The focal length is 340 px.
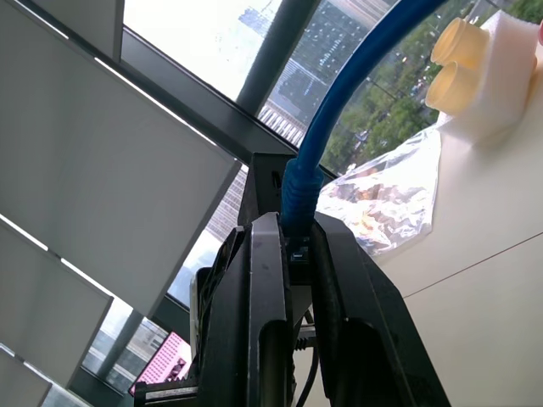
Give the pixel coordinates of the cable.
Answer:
(327, 110)

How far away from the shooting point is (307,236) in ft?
0.292

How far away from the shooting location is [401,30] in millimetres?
61

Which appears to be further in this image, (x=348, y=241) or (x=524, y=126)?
(x=524, y=126)

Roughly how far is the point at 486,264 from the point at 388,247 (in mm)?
171

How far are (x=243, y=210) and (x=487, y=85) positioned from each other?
0.378 m

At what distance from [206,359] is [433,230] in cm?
44.1

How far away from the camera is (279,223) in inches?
3.55

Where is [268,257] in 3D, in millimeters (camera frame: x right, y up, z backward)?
(0, -11, -72)

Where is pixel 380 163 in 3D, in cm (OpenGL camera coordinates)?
(19.7, 7.1, -58.4)

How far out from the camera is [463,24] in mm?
405

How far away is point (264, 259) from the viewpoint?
71 millimetres

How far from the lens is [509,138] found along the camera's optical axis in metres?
0.407

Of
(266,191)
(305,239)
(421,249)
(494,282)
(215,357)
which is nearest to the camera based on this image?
(215,357)

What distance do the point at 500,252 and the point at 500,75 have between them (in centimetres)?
22.3

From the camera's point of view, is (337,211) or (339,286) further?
(337,211)

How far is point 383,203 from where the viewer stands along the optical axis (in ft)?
1.728

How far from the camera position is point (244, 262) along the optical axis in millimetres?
73
